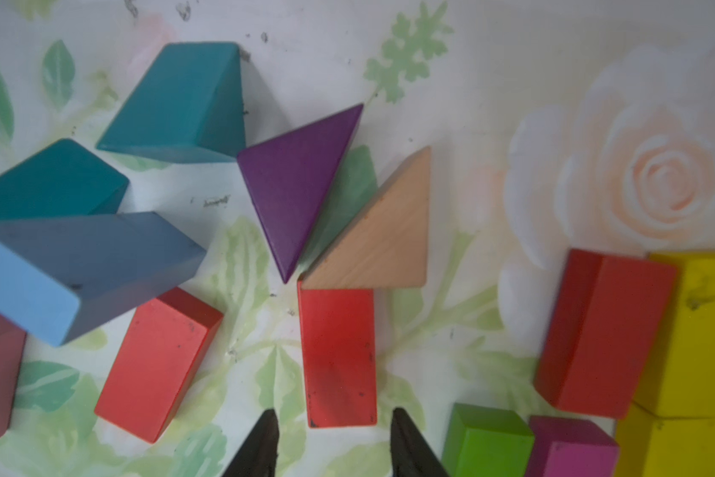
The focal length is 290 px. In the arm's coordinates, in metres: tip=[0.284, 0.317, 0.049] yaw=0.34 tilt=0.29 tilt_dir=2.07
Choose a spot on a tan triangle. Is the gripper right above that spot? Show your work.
Tan triangle: at (378, 239)
Going straight down, the gripper lands at: (338, 379)
Offset right in the image ≈ 0.013 m
Offset up in the image ≈ 0.056 m
Image right, in the arm's axes = (cos(yaw), sin(yaw)) = (cos(0.34), sin(0.34)) = (0.943, 0.333)
Image up, in the arm's axes = (-sin(yaw), cos(yaw)) = (-0.333, 0.943)
Move = offset right * image right + offset up * image up = 0.013 * (0.943, 0.333) + 0.056 * (-0.333, 0.943) = (-0.006, 0.057) m
Goal = tip + move = (0.284, 0.317) + (-0.006, 0.057) = (0.278, 0.374) m
Distance to move = sqrt((-0.006)^2 + 0.057^2) = 0.057 m
Lined up (within 0.02 m)? 0.057 >= 0.02, so no
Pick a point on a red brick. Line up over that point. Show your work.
Red brick: at (336, 353)
Going straight down, the gripper lands at: (338, 379)
Offset right in the image ≈ 0.000 m
Offset up in the image ≈ 0.011 m
Image right, in the arm's axes = (cos(yaw), sin(yaw)) = (cos(0.34), sin(0.34)) = (0.943, 0.333)
Image up, in the arm's axes = (-sin(yaw), cos(yaw)) = (-0.333, 0.943)
Move = offset right * image right + offset up * image up = 0.000 * (0.943, 0.333) + 0.011 * (-0.333, 0.943) = (-0.004, 0.010) m
Goal = tip + move = (0.284, 0.317) + (-0.004, 0.010) = (0.280, 0.327) m
Distance to move = sqrt((-0.004)^2 + 0.010^2) = 0.011 m
Already lined up (within 0.02 m)? 0.011 < 0.02, so yes
